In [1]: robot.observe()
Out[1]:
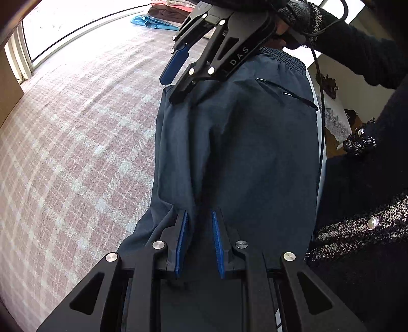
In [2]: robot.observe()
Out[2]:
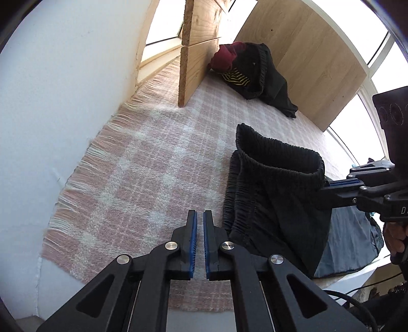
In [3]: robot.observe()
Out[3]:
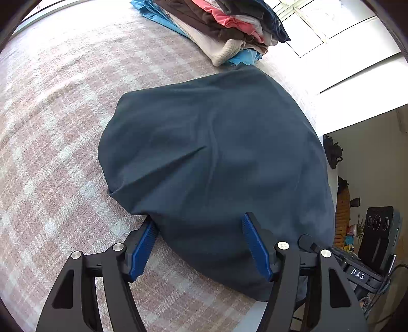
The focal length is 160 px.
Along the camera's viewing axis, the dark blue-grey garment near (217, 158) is 119 millimetres out.
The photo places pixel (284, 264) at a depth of 56 millimetres.
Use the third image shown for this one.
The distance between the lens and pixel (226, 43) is 205 millimetres.
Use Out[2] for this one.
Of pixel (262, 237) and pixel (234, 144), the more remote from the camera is pixel (234, 144).
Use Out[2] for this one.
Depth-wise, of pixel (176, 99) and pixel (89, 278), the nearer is pixel (89, 278).
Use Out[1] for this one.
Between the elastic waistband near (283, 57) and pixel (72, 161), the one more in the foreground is pixel (72, 161).
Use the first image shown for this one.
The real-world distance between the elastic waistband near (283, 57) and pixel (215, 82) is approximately 271 millimetres.
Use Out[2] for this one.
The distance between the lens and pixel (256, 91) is 277 millimetres.
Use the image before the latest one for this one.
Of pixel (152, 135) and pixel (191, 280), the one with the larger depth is pixel (152, 135).
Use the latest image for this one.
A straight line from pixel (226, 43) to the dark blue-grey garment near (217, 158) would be 237 millimetres long.
